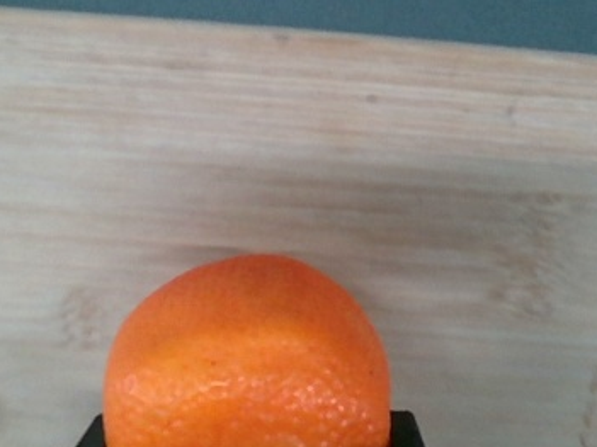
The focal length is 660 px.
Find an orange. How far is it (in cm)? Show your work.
Pixel: (249, 378)
Edge pixels: (104, 414), (388, 414)
Size in pixels = 388 - 104 = 284 px
Physical size ≈ 5.8 cm
Depth = focal length × physical size / size in pixels = 660 × 5.8 / 284 = 13.5 cm
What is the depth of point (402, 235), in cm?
17.8
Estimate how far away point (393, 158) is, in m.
0.172
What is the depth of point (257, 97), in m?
0.167
